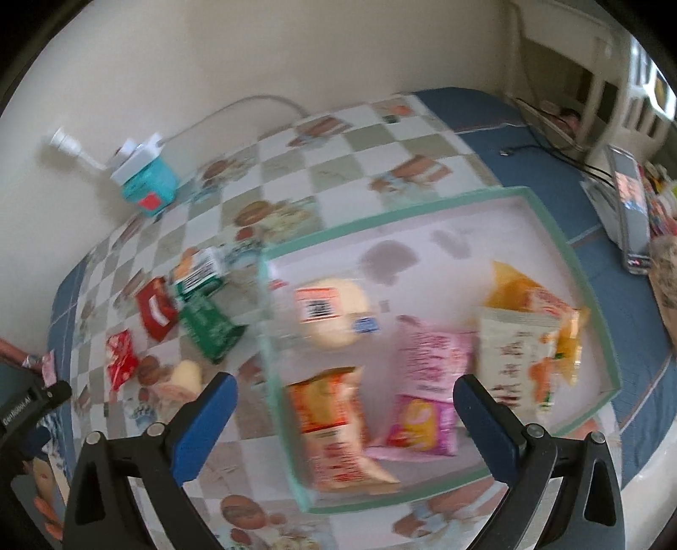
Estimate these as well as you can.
Question: Tell me if the point at x=141, y=381 is farther away than the point at x=469, y=464.
Options: Yes | No
Answer: Yes

Question: Tell me if the point at x=275, y=238 is farther away than the point at x=333, y=289.
Options: Yes | No
Answer: Yes

Question: Tell me if the point at x=141, y=277 is farther away than the point at x=312, y=114.
Options: Yes | No
Answer: No

Question: What distance separates the point at x=262, y=174 from the camera?
Options: 100.2 centimeters | 34.0 centimeters | 172.0 centimeters | 58.4 centimeters
Answer: 34.0 centimeters

